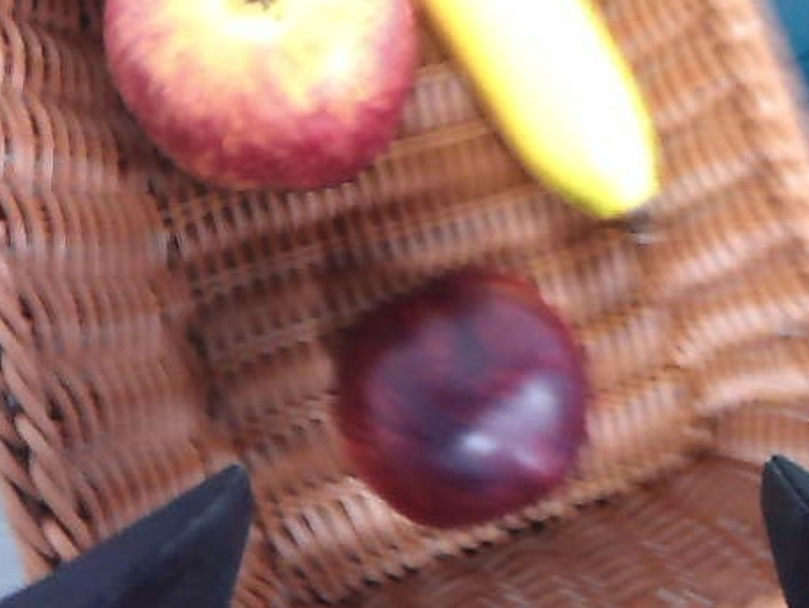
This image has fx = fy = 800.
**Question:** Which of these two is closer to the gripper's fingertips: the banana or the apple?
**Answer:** The apple.

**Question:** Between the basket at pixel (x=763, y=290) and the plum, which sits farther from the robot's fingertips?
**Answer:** The basket.

